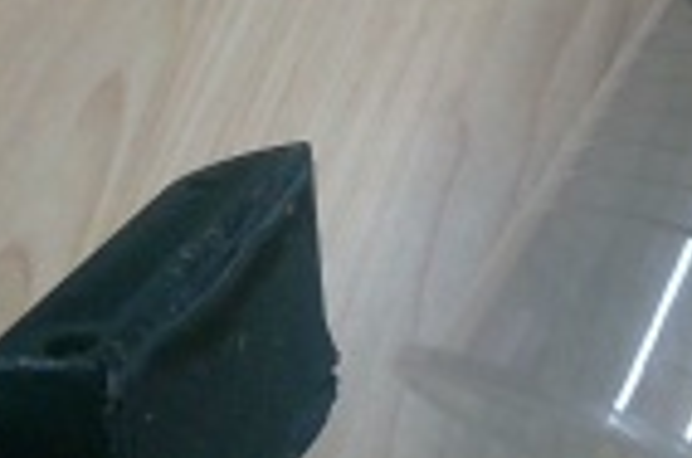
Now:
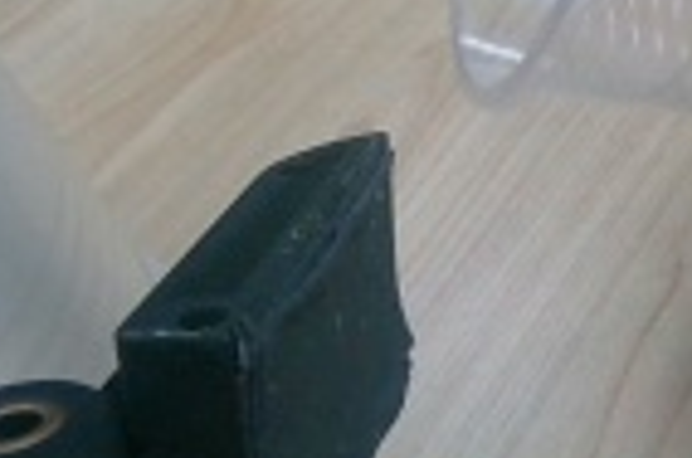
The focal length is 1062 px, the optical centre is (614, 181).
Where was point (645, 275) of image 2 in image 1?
[431, 148]
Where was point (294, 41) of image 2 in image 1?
[23, 15]
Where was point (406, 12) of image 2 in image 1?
out of view
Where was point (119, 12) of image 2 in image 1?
out of view
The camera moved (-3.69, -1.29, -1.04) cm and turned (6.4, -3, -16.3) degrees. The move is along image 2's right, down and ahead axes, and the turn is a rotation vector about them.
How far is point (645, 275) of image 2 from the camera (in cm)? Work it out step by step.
Same point in image 1: (431, 148)
Lens distortion: small
Without the rotation = (431, 148) rotated by (-6.4, 3, 16.3) degrees = (487, 223)
Disparity in x = 487 − 645 = -158 px
Pixels from centre = 487 − 614 = -127 px
Depth = (focal length × move right − pixels from centre × move ahead) ÷ disparity = (1062 × (-3.69) − (-127) × (-1.04)) ÷ (-158) = (-3918.78 − 132.08) ÷ (-158) = -4050.86 ÷ (-158) = 25.6 cm
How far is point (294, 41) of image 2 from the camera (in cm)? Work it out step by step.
Same point in image 1: (23, 15)
Lens distortion: small
Without the rotation = (23, 15) rotated by (-6.4, 3, 16.3) degrees = (154, -8)
Disparity in x = 154 − 294 = -140 px
Pixels from centre = 154 − 614 = -460 px
Depth = (focal length × move right − pixels from centre × move ahead) ÷ disparity = (1062 × (-3.69) − (-460) × (-1.04)) ÷ (-140) = (-3918.78 − 478.4) ÷ (-140) = -4397.18 ÷ (-140) = 31.4 cm
